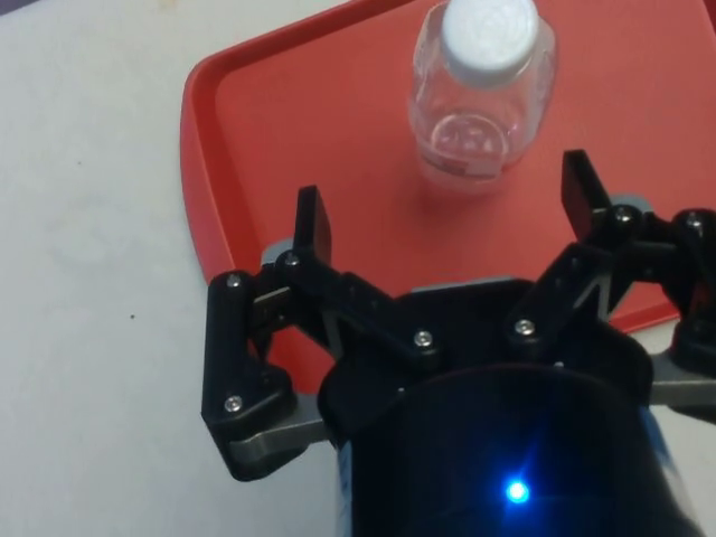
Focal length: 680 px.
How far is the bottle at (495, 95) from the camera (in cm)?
27.6
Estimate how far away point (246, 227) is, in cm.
46.2
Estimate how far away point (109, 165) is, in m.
0.487
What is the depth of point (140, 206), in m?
0.485
